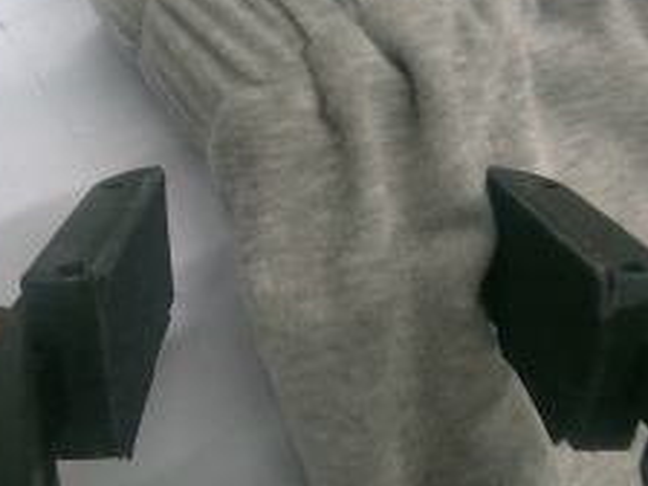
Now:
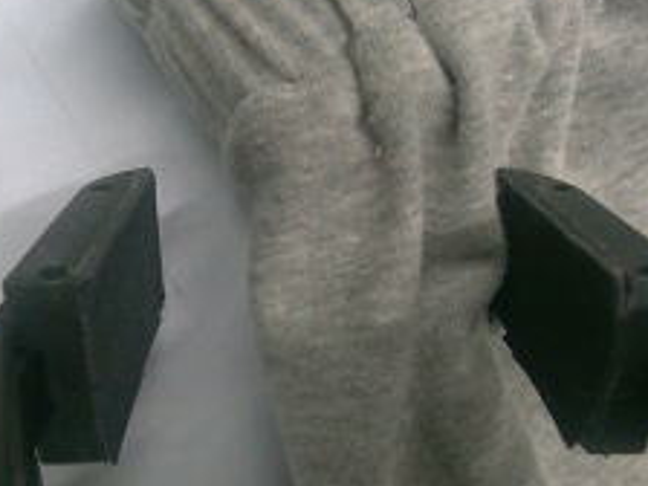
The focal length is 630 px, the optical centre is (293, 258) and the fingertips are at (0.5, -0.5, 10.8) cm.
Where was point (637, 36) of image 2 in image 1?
[570, 39]
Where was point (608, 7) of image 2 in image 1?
[543, 13]
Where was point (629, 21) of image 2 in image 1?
[562, 26]
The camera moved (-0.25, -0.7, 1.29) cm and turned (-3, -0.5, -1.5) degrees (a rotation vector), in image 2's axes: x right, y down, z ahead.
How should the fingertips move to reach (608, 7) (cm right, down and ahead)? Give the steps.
In image 1: (543, 13)
Lens distortion: small
Corrected for the turn = (543, 13) rotated by (3, 0.5, 1.5) degrees = (562, -20)
Shift in x = 562 - 608 = -46 px
Pixels from centre = 562 - 293 = 269 px
Depth = (focal length * move right - pixels from centre * move ahead) / shift = (630 * (-0.25) - 269 * 1.29) / (-46) = (-157.5 - 347.01) / (-46) = -504.51 / (-46) = 11.0 cm
Right of the camera = (x - centre x) * depth / focal length = (608 - 293) * 11.0 / 630 = 5.5 cm
Down from the camera = (y - centre y) * depth / focal length = (7 - 258) * 11.0 / 630 = -4.4 cm
From the fingertips = (right, down, depth) - fingertips = (5.5, -4.4, 11.0) - (0.5, -0.5, 10.8) = (5.0, -3.9, 0.2) cm
Is that point where the fingertips would close? no
